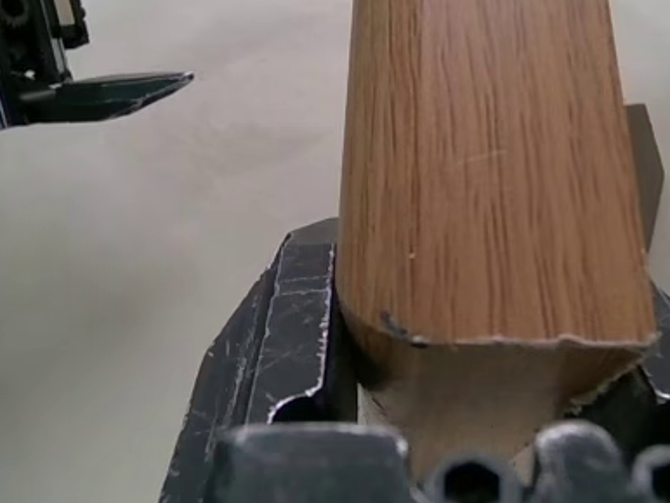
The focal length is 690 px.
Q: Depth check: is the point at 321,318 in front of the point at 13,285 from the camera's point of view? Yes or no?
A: Yes.
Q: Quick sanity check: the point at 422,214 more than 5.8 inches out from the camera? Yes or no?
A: No.
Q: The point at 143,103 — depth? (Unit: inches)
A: 9.7 inches.
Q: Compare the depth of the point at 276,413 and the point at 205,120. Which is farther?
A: The point at 205,120.
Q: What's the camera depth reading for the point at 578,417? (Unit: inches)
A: 2.9 inches.
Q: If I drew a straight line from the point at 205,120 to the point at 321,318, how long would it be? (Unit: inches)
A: 9.3 inches.
